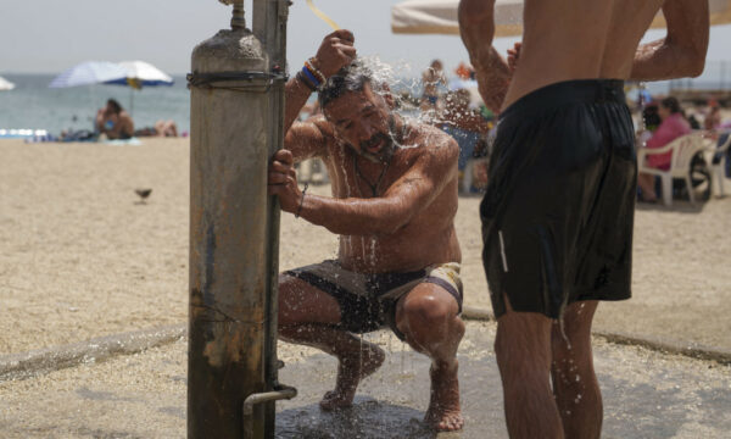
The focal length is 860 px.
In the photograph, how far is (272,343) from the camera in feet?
9.04

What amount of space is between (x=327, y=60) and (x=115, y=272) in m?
4.11

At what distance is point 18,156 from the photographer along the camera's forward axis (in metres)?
17.0

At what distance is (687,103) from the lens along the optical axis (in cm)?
4969

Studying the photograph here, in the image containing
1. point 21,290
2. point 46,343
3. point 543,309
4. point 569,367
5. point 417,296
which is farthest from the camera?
point 21,290

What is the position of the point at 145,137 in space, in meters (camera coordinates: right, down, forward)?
(-6.72, -2.51, 26.17)

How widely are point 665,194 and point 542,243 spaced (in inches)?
380

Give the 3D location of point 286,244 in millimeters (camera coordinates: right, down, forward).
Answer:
(-737, 234, 8031)

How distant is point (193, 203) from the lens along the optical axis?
102 inches

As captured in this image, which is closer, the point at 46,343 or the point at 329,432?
the point at 329,432

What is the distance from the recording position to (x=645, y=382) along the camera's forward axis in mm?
4066

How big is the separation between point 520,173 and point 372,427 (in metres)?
1.54

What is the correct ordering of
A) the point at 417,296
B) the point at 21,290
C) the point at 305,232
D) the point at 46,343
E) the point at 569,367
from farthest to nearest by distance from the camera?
the point at 305,232 → the point at 21,290 → the point at 46,343 → the point at 417,296 → the point at 569,367

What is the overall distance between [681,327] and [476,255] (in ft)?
9.06

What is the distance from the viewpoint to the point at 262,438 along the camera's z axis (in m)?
2.74

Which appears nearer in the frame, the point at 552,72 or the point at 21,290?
the point at 552,72

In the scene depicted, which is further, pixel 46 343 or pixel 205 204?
pixel 46 343

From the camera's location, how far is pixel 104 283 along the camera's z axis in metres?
6.12

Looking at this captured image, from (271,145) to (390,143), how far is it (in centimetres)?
93

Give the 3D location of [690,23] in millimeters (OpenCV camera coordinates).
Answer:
(1031, -621, 2717)

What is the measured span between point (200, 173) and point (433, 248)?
1266 mm

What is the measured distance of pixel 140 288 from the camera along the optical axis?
6.02 meters

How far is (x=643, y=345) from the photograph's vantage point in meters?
4.61
